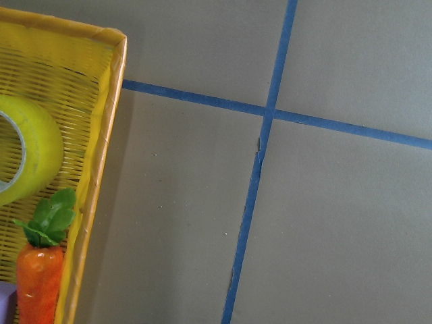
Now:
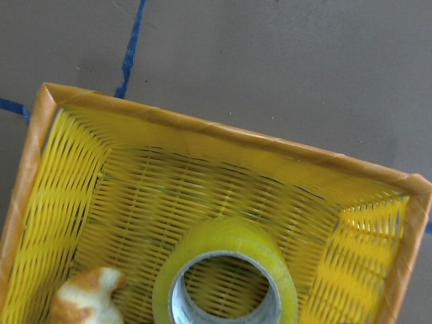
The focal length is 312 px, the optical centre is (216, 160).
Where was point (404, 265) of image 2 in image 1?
[110, 100]
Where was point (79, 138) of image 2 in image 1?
out of view
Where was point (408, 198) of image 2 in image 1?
[112, 50]
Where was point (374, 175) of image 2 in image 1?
[79, 31]
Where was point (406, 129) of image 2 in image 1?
[152, 17]
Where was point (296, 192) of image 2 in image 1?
[64, 72]
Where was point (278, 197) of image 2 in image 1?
[50, 78]
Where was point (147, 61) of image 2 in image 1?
out of view
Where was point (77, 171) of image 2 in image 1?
out of view
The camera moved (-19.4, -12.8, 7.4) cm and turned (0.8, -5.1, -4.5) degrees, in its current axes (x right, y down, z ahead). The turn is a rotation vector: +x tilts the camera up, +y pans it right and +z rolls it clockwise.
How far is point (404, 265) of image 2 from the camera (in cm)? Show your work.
Same point in image 1: (110, 100)
Lens distortion: small
With the camera's turn undone = (110, 100) rotated by (-0.8, 5.1, 4.5) degrees = (145, 99)
Shift in x = 145 - 404 = -259 px
Pixels from centre = 145 - 216 = -71 px
Depth = (focal length · move right - pixels from centre · move ahead) / shift = (312 · (-19.4) - (-71) · 7.4) / (-259) = (-6052.8 - (-525.4)) / (-259) = -5527.4 / (-259) = 21.3 cm
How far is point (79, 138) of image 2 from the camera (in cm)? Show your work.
Same point in image 1: out of view, so can't triangulate
Depth ≈ 25.6 cm
